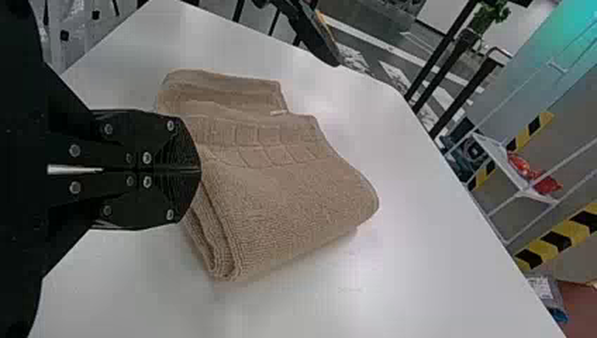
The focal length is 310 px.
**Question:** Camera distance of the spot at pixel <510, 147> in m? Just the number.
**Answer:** 2.10

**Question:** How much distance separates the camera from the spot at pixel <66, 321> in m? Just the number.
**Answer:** 0.18

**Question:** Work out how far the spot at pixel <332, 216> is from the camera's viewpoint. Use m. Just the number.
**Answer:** 0.30

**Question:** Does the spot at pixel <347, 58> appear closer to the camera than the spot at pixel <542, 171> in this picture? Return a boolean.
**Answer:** false

